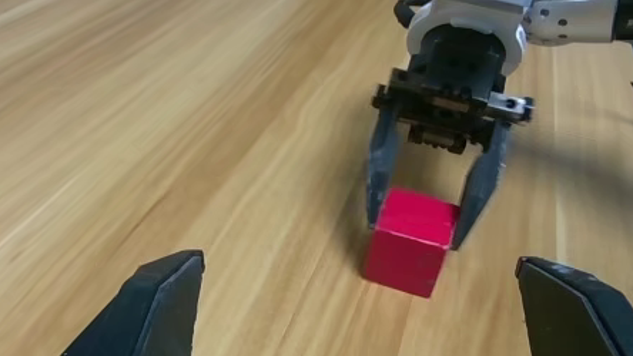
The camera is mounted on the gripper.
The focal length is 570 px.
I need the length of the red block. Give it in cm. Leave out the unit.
5.6
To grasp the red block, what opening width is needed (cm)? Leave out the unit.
3.9
